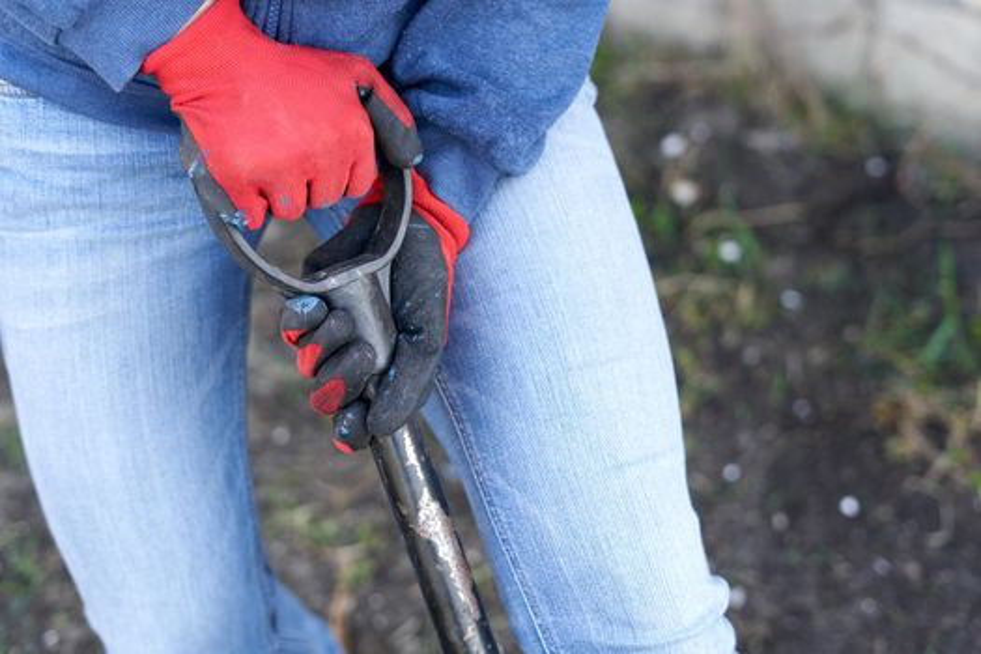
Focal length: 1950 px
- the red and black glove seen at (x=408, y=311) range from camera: 1089 mm
